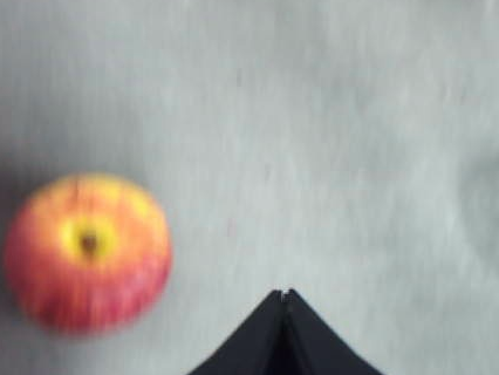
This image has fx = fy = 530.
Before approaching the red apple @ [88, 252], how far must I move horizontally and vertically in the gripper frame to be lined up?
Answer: left: 3.3 in, then down: 1.2 in
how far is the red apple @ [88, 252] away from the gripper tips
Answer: 5.4 in
